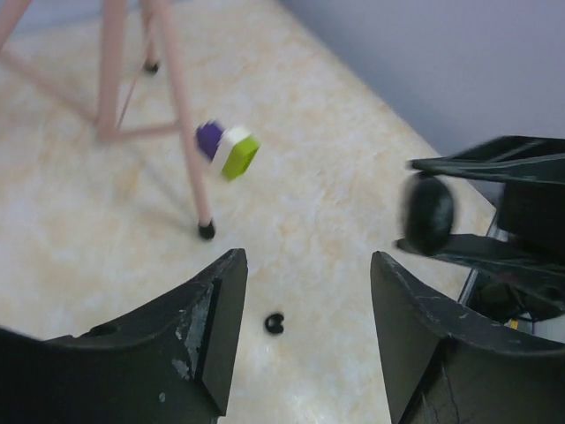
camera to point (x=16, y=315) distance pls
I need it in centimeters. Answer in a sentence.
It's about 36.6 cm away.

Give the depth of point (x=359, y=243) relative to the camera. I need it in centimeters. Tell me briefly.
About 57.6 cm.

From where the camera stands, is point (x=35, y=275) or point (x=259, y=48) closer? Tell me briefly.
Going with point (x=35, y=275).

Checking: how far is point (x=40, y=41) from my camera right now? I need it in centimeters. Answer in a sentence.
It's 53.3 cm away.

Along the viewing direction, how far away is point (x=62, y=112)? I need it in centimeters. Tell me briefly.
Looks like 49.1 cm.

For this image, determine the depth of point (x=194, y=315). I need it in centimeters. Tell me briefly.
Somewhere near 8.7 cm.

How long would a straight line from point (x=40, y=41) to point (x=259, y=48) be? I need it in centimeters. Answer in a sentence.
That's roughly 35.0 cm.

How far is point (x=62, y=112) from point (x=16, y=315)? I need it in centimeters. Tell me briefly.
About 25.5 cm.

